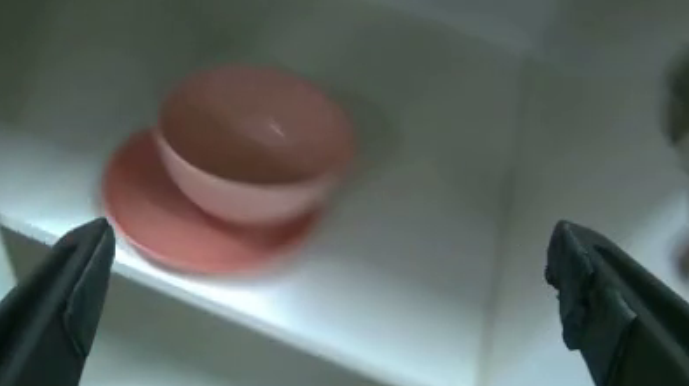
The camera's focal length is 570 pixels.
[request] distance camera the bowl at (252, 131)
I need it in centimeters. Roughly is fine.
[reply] about 43 centimeters
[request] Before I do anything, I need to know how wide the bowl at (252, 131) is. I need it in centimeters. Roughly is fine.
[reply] about 13 centimeters
